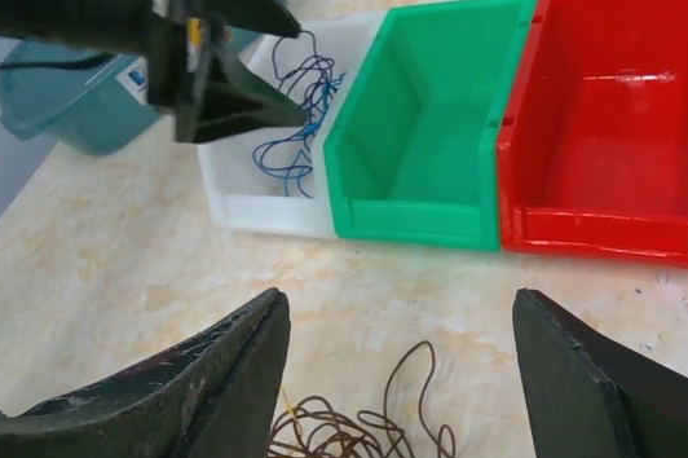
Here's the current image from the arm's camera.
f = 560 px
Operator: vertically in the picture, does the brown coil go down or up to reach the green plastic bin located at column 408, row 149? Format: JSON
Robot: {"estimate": "up"}
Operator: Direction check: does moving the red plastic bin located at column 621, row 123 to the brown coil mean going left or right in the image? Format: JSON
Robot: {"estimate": "left"}
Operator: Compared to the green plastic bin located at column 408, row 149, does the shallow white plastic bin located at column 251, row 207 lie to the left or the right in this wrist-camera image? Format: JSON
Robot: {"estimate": "left"}
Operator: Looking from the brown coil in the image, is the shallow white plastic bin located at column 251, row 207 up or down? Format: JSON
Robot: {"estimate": "up"}
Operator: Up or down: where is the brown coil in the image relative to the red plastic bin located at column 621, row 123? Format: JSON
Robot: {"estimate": "down"}
